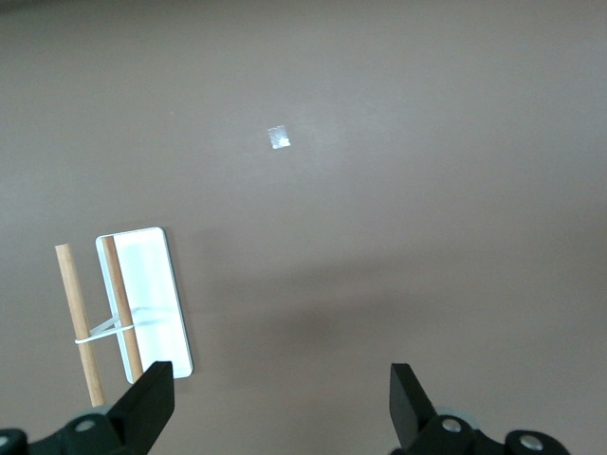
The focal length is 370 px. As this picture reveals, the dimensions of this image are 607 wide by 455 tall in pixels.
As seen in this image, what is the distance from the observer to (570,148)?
0.520 metres

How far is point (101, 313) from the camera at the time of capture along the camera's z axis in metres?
0.582

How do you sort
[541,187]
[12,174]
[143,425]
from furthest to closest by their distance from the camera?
[12,174]
[541,187]
[143,425]

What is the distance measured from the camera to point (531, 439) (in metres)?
0.095

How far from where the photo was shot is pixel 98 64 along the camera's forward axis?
539mm

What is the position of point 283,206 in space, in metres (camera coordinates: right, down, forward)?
(-0.035, -0.038, 0.549)

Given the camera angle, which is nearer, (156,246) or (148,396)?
(148,396)

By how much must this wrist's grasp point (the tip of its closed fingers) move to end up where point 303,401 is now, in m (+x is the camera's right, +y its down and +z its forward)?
(0.005, 0.208, 0.418)

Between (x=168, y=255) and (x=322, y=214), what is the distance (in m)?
0.245

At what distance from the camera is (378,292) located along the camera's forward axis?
0.557 m

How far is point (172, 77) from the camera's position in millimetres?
535

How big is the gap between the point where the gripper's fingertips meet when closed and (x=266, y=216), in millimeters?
400

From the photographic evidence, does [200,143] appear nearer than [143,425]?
No

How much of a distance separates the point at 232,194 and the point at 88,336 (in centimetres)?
26.3

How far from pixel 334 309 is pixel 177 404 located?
0.301m

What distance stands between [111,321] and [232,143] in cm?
30.7

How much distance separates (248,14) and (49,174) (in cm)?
38.5

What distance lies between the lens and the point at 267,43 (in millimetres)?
524

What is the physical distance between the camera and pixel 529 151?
0.523m

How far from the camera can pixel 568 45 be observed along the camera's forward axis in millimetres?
505

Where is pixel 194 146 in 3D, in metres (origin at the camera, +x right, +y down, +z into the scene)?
(-0.166, -0.127, 0.545)

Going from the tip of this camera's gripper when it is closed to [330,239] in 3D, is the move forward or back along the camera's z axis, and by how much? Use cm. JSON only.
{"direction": "forward", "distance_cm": 38.7}

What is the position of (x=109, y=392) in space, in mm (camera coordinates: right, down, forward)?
(-322, 264, 596)

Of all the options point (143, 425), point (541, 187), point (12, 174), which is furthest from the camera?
point (12, 174)

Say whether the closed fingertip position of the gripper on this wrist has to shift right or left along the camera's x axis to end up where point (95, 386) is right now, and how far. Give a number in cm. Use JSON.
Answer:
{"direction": "left", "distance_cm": 25.4}

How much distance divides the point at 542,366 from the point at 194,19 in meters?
0.733
